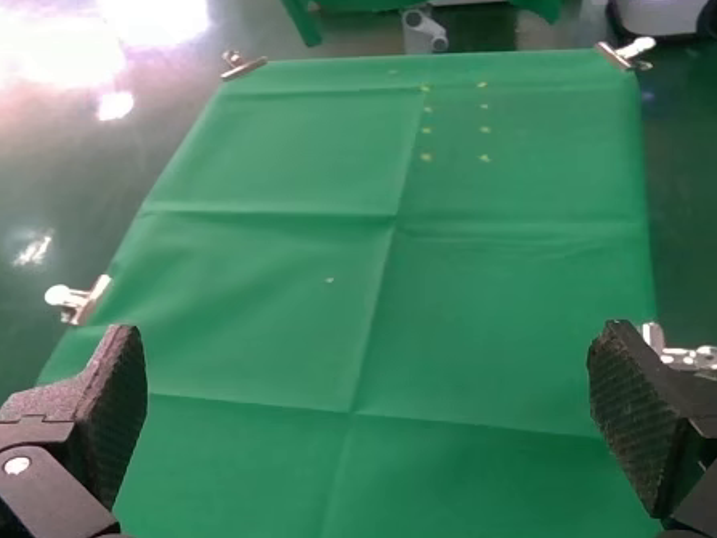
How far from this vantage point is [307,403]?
63.6 centimetres

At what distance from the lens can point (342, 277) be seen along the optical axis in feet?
2.446

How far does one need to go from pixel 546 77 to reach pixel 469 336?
46.3 centimetres

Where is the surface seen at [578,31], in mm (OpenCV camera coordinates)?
(703, -762, 2327)

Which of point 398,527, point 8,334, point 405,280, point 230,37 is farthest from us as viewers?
point 230,37

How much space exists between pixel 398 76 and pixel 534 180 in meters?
0.302

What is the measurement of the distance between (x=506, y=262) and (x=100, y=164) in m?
1.742

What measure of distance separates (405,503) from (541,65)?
26.68 inches

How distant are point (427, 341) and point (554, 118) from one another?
392 millimetres

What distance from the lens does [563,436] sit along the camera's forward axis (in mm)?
595

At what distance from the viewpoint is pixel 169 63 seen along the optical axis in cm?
255.9

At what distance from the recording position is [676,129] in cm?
188.8

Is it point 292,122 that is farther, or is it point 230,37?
point 230,37

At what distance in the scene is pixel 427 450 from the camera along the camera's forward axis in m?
0.595

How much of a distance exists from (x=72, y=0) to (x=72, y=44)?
16.18 inches

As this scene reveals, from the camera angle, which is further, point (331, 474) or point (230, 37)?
point (230, 37)

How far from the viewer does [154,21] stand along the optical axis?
280.1 centimetres

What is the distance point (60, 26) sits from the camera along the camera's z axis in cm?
284.4

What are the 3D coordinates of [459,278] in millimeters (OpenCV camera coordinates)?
(103, 11, 732)

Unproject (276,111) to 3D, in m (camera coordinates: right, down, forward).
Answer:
(-0.115, -0.218, 0.981)

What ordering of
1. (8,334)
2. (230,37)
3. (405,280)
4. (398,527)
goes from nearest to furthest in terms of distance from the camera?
(398,527), (405,280), (8,334), (230,37)

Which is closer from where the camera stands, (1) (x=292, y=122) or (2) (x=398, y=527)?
(2) (x=398, y=527)

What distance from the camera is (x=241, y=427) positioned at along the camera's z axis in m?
0.621
